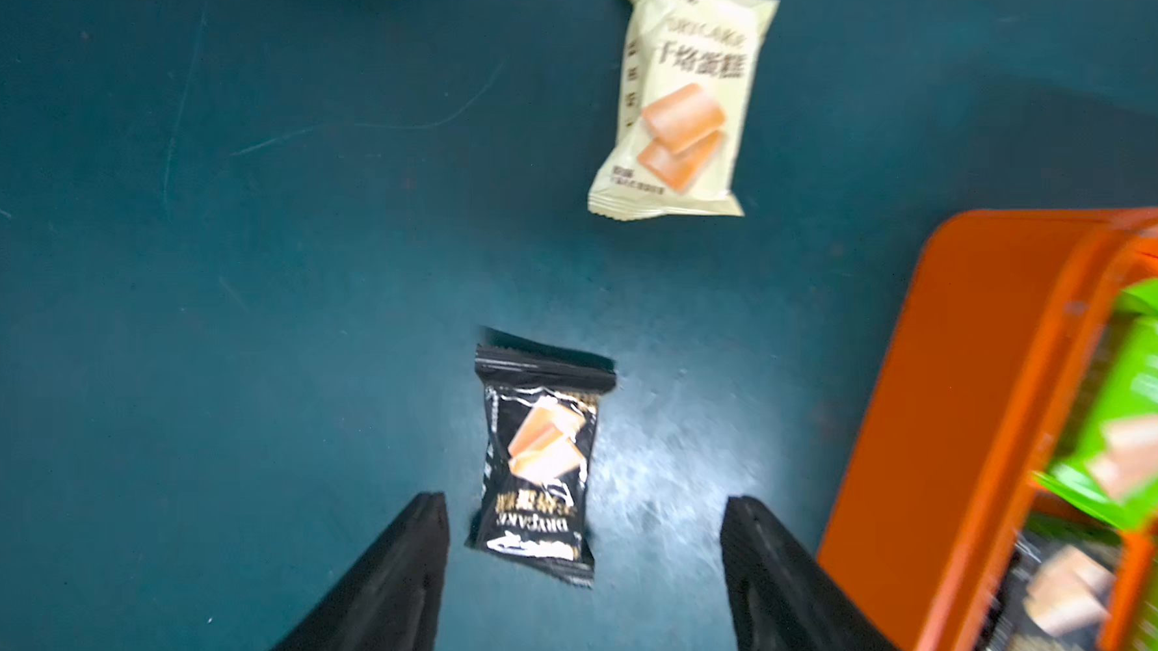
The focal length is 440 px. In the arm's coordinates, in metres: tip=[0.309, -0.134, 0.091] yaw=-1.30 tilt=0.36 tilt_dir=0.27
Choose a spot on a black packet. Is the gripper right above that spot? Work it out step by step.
Black packet: at (540, 458)
Where the gripper would land: (588, 405)
Offset right in the picture: about -0.018 m
Offset up in the picture: about -0.019 m
Picture right, in the arm's axes = (cos(yaw), sin(yaw)) = (cos(-1.30), sin(-1.30)) = (0.267, -0.964)
Picture up, in the arm's axes = (-sin(yaw), cos(yaw)) = (0.964, 0.267)
Move = offset right * picture right + offset up * picture up = -0.018 * (0.267, -0.964) + (-0.019) * (0.964, 0.267) = (-0.023, 0.012) m
Goal = tip + move = (0.309, -0.134) + (-0.023, 0.012) = (0.286, -0.122) m
Length of the move = sqrt((-0.023)^2 + 0.012^2) = 0.026 m
Lined up (within 0.02 m)? 0.026 >= 0.02, so no
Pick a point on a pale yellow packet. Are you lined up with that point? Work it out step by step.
Pale yellow packet: at (679, 99)
Where the gripper would land: (588, 405)
Offset right in the picture: about 0.029 m
Offset up in the picture: about 0.099 m
Picture right, in the arm's axes = (cos(yaw), sin(yaw)) = (cos(-1.30), sin(-1.30)) = (0.267, -0.964)
Picture up, in the arm's axes = (-sin(yaw), cos(yaw)) = (0.964, 0.267)
Move = offset right * picture right + offset up * picture up = 0.029 * (0.267, -0.964) + 0.099 * (0.964, 0.267) = (0.103, -0.002) m
Goal = tip + move = (0.309, -0.134) + (0.103, -0.002) = (0.412, -0.136) m
Length of the move = sqrt(0.103^2 + (-0.002)^2) = 0.103 m
Lined up (within 0.02 m)? 0.103 >= 0.02, so no
